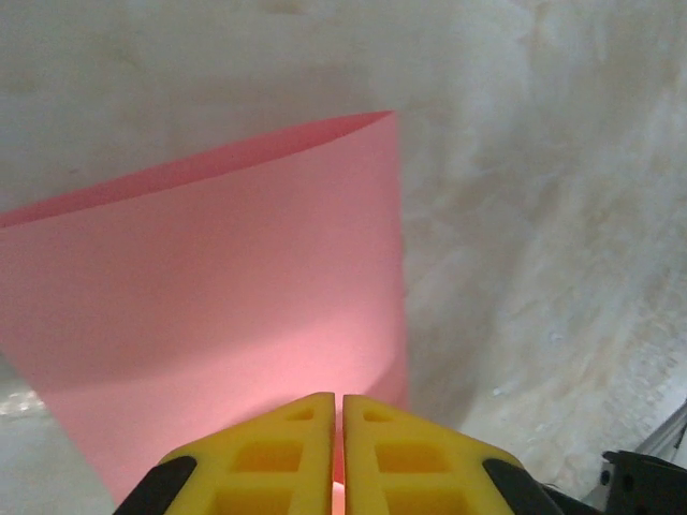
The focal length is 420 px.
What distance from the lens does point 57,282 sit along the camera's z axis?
8.4cm

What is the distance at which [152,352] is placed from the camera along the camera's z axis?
0.327ft

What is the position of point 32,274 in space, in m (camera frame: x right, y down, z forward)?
(-0.059, 0.003, 0.081)

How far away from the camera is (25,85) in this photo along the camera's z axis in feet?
0.241

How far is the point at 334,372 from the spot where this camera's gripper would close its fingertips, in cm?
4.5

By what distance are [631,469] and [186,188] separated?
0.164 m

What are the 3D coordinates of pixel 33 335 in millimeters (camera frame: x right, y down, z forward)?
(-62, 15, 85)

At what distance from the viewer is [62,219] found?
82mm

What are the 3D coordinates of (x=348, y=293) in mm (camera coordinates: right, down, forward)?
(4, 10, 131)

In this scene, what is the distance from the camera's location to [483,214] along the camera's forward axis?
16.3cm

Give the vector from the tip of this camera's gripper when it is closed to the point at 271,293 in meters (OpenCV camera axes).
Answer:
(-0.018, -0.026, 0.020)

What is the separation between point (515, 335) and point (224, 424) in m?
0.153

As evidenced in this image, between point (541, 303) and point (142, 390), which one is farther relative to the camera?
point (541, 303)

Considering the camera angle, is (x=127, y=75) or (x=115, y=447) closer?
(x=127, y=75)

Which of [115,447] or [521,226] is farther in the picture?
[521,226]

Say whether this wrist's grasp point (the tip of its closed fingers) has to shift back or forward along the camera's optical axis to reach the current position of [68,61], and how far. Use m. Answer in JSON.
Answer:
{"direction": "back", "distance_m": 0.018}

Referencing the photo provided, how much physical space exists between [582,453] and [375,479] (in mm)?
374

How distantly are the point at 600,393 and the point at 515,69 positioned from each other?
285mm

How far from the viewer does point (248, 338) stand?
0.114 metres

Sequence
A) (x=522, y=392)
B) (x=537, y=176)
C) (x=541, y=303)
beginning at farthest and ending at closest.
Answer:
1. (x=522, y=392)
2. (x=541, y=303)
3. (x=537, y=176)

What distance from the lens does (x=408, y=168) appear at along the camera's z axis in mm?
133

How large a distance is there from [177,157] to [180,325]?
4.0 centimetres

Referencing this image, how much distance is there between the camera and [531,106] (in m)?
0.160

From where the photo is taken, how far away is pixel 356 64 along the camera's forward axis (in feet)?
0.363

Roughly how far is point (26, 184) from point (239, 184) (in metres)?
0.042

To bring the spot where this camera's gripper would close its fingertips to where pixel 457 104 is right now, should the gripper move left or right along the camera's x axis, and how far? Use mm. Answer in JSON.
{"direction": "right", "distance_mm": 39}

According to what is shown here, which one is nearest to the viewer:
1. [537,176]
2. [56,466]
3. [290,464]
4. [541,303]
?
[290,464]
